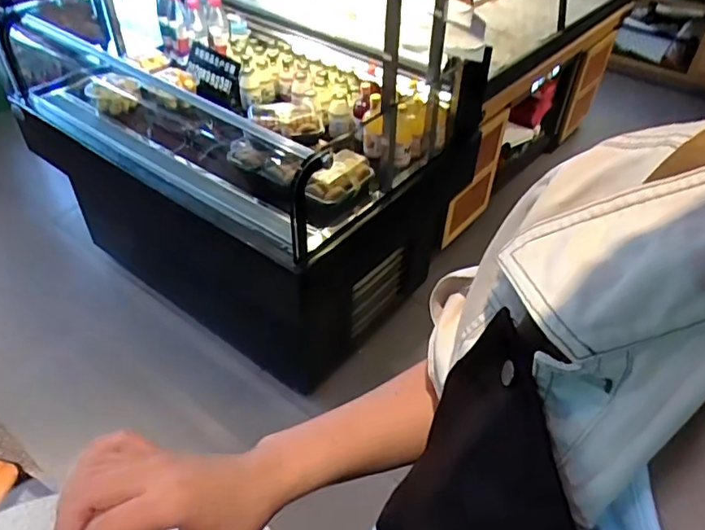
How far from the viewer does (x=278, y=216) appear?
4.399 ft

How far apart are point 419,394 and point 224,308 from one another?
1153 mm

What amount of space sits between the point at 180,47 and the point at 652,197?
6.641 feet

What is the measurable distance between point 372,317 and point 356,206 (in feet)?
1.625

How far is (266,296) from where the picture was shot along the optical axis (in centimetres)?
144.0

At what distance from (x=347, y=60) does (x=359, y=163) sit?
0.500 meters

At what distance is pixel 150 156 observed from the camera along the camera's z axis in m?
1.517

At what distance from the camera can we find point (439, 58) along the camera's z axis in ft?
4.677

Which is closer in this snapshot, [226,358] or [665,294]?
[665,294]

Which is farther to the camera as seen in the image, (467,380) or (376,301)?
(376,301)

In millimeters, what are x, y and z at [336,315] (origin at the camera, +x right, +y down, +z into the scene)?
(-47, 144, 1579)

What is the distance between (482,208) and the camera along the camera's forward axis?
2.406 metres

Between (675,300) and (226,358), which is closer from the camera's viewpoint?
(675,300)

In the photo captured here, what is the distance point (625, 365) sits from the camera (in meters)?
0.201

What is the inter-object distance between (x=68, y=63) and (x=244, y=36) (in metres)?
0.554

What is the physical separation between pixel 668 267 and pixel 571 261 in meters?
0.041

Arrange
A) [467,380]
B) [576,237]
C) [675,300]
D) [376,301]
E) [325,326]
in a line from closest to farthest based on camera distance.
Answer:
[675,300] → [576,237] → [467,380] → [325,326] → [376,301]

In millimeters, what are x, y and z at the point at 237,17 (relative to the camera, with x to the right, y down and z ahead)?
(-393, -839, 1935)

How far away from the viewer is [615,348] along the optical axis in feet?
0.648

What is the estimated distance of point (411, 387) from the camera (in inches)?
17.53

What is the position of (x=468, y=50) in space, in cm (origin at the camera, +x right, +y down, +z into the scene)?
(30.0, -55.3, 146.6)

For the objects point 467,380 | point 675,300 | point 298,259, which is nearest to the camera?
point 675,300

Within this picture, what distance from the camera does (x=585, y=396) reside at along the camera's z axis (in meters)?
0.219
